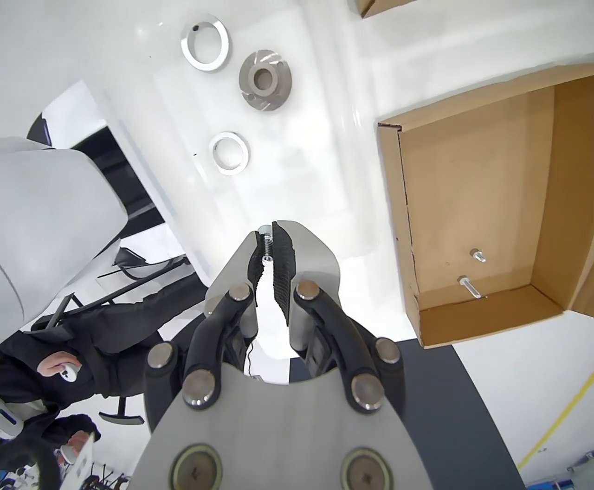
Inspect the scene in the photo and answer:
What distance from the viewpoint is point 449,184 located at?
10.56 inches

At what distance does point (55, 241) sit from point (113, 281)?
4.405ft

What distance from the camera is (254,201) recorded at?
306 mm

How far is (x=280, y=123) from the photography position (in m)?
0.254

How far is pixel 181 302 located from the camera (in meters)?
0.911

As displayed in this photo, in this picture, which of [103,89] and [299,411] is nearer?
[299,411]

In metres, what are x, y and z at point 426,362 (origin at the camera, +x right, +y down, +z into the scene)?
(0.598, 0.520, 0.893)

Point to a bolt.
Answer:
[266, 248]

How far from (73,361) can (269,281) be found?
88.8cm

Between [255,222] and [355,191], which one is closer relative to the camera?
[355,191]

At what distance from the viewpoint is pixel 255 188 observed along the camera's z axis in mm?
296

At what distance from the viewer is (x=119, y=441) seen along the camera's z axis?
291.2 centimetres

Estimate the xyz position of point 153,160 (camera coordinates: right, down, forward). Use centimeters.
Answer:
(-17.2, -10.2, 28.8)

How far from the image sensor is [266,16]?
205 millimetres

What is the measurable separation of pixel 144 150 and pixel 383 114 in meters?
0.295

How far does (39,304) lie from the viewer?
0.271 m

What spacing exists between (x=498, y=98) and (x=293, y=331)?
248mm

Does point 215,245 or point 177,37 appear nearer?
point 177,37
